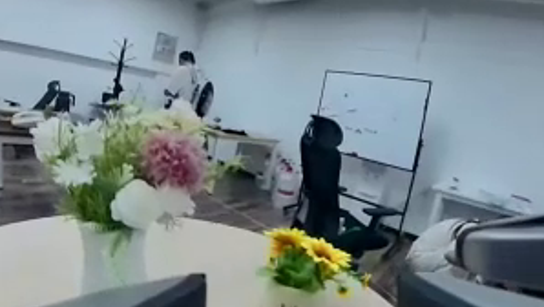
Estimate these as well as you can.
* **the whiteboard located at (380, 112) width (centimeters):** 110
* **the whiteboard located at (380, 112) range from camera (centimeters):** 268
